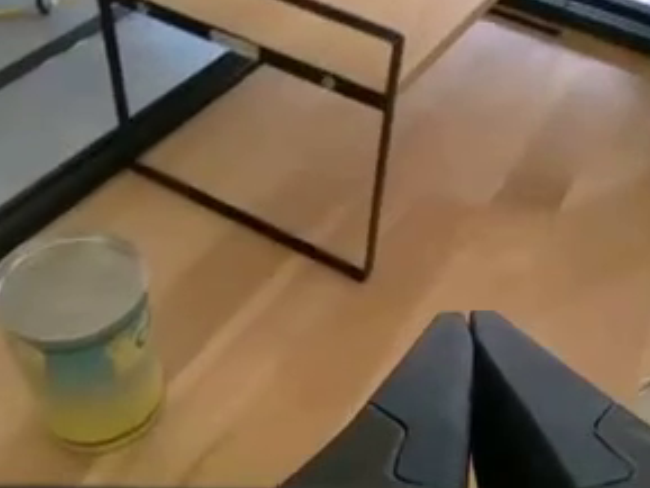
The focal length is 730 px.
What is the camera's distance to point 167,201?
527mm

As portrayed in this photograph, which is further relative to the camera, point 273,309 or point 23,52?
point 23,52

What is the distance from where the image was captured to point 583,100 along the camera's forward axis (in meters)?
0.646

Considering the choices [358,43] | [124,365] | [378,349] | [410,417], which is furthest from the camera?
[378,349]

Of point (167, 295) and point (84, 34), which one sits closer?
point (167, 295)

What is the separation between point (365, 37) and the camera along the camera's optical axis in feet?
1.373

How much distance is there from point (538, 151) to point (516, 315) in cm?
17.9

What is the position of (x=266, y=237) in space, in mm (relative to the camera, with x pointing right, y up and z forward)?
(-39, 5, 509)

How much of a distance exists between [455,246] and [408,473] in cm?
45.7

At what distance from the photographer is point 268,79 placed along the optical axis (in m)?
0.639

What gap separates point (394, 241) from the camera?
0.510 meters

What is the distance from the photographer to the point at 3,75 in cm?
210.6

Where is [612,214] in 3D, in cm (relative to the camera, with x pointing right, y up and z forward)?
(22.1, 2.2, 53.9)

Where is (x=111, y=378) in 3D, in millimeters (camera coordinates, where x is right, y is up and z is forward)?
(-99, -63, 356)

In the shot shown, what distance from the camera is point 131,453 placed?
0.396 metres

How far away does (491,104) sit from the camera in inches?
24.85

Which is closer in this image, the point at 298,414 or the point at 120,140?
the point at 298,414

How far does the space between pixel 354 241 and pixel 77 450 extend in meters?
0.217

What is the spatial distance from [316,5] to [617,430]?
337 mm

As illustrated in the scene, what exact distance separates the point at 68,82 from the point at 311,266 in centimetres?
181.8

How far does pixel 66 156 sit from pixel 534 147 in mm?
1526

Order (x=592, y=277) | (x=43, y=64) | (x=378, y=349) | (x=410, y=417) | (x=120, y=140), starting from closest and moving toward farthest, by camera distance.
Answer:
(x=410, y=417) < (x=378, y=349) < (x=592, y=277) < (x=120, y=140) < (x=43, y=64)

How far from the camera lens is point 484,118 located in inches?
24.29
